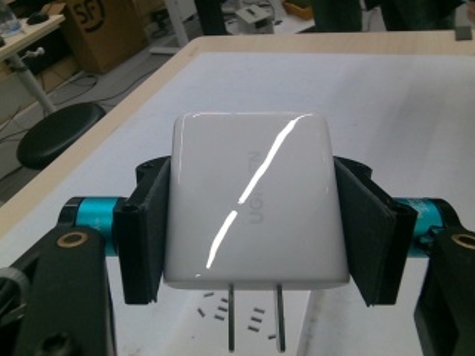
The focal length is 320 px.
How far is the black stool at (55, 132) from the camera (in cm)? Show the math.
Physical size ≈ 30.0 cm
Endpoints: (20, 163), (90, 102)
Size in pixels = √((90 - 20)² + (163 - 102)²) = 93 px
Distance = focal length × physical size / size in pixels = 320 × 30.0 / 93 = 103.2 cm
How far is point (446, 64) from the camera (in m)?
0.416
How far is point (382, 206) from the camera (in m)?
0.073
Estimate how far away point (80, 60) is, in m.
2.495
